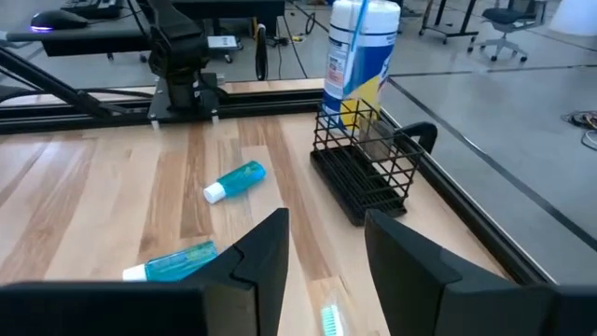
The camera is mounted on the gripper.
Prompt: camera to the spot at (437, 108) distance pls
Report lengths in centimetres. Tell me briefly.
Response: Roughly 276 centimetres from the viewpoint.

Prompt: camera to the spot at (528, 98) distance pls
Report lengths in centimetres. Tell me briefly.
Response: Roughly 303 centimetres from the viewpoint.

Prompt: camera to the spot at (157, 23) distance pls
Report lengths in centimetres. Tell me briefly.
Response: Roughly 48 centimetres from the viewpoint.

